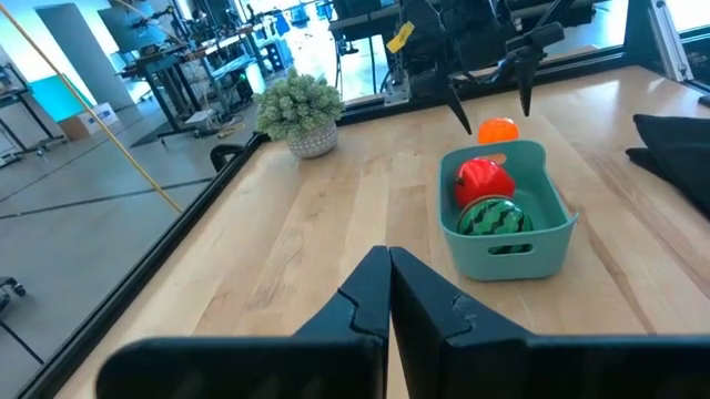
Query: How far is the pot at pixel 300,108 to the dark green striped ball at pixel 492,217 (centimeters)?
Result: Best guess: 37.3 centimeters.
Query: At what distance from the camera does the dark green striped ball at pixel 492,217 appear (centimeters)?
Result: The depth is 29.2 centimeters.
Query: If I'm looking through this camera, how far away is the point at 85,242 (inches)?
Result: 99.2 inches from the camera.
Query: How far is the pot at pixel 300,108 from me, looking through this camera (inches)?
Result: Estimated at 22.1 inches.
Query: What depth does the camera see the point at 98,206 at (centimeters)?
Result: The point at 98,206 sits about 304.0 centimeters away.
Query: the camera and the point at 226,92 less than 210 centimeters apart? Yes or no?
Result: No.
